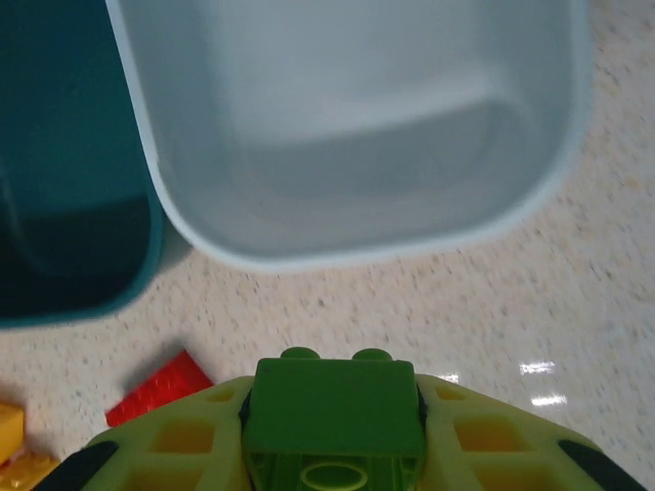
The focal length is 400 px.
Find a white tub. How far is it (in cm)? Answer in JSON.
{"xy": [348, 133], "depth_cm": 20.6}
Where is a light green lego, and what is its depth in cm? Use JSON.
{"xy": [333, 409], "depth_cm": 7.0}
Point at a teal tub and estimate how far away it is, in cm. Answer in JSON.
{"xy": [61, 153], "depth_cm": 24.1}
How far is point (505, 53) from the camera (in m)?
0.182
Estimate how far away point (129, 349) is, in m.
0.261
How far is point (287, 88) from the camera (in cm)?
20.7
